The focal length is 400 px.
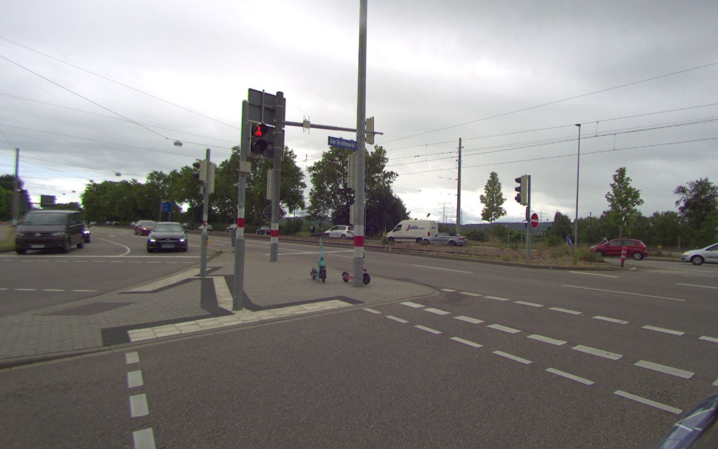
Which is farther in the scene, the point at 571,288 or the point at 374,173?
the point at 374,173

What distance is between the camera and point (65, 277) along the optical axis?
37.3 ft

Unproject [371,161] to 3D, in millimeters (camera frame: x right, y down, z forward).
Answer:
(1918, -8680, 57847)

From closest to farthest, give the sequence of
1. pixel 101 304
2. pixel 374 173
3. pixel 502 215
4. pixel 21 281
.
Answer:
pixel 101 304 → pixel 21 281 → pixel 502 215 → pixel 374 173

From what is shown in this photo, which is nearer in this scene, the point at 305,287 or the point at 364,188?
the point at 305,287

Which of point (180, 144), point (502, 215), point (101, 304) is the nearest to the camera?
point (101, 304)

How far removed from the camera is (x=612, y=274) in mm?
12727

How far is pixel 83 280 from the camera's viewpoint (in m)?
10.9

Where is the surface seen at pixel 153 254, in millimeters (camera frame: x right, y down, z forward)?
(-9634, 1333, 19064)

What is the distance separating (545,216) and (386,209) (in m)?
39.5

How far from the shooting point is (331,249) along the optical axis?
23516mm

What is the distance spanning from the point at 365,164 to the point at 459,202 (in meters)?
15.8

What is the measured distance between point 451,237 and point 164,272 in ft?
86.3

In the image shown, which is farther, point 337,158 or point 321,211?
point 321,211

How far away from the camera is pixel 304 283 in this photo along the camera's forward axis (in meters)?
10.2

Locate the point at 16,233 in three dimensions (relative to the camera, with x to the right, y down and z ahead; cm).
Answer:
(-1513, 37, 1802)

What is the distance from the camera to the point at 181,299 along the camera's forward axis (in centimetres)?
805

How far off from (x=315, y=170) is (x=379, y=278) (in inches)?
1880

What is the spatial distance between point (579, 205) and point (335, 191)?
31297 millimetres

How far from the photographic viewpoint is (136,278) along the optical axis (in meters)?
11.3

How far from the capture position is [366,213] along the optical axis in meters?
58.7

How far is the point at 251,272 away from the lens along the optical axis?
12.5 metres

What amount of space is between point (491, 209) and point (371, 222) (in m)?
17.5
